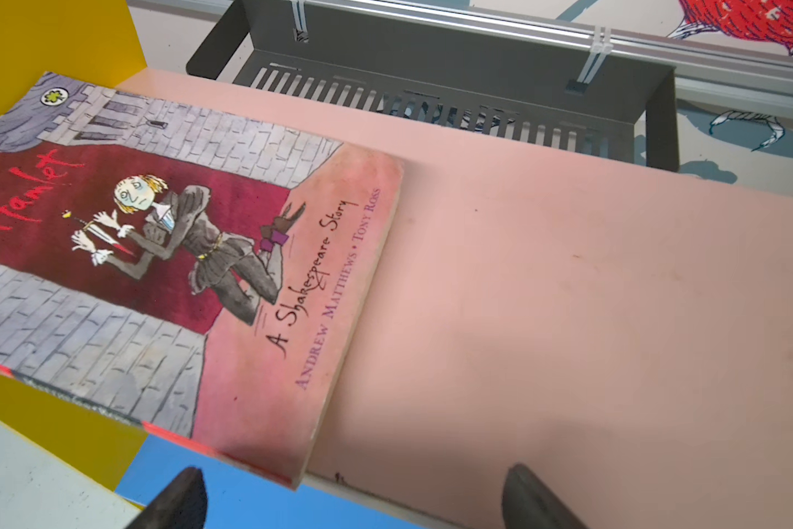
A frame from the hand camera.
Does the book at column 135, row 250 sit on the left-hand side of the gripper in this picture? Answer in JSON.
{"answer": true}
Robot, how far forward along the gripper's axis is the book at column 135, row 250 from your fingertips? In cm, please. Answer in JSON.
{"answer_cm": 6.8}
